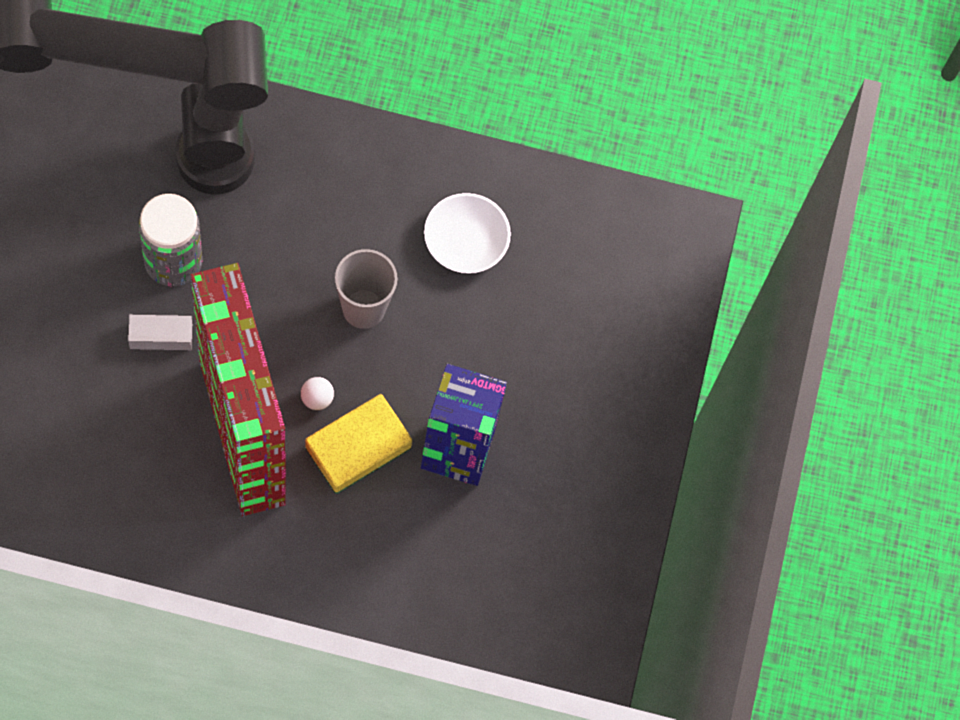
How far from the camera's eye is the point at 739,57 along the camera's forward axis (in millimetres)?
4258

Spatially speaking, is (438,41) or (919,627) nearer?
(919,627)

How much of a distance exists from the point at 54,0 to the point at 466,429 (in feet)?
5.682

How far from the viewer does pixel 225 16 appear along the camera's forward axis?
13.821 ft

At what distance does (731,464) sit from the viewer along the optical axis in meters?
3.179

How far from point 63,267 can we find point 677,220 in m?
0.774

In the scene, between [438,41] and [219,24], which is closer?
[219,24]

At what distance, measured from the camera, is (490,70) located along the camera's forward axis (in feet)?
13.827

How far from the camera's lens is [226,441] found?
2851 mm

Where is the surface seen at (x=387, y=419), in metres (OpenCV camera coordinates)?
(-0.112, 0.072, 2.953)

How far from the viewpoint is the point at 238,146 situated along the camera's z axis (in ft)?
9.708

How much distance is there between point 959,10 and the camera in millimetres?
4321

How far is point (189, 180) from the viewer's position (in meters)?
3.054

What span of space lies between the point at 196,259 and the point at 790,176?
1.502 meters

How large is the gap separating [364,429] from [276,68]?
1386 mm

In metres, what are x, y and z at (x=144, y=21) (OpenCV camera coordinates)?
(-0.576, -0.582, 4.198)

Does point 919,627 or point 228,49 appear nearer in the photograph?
point 228,49
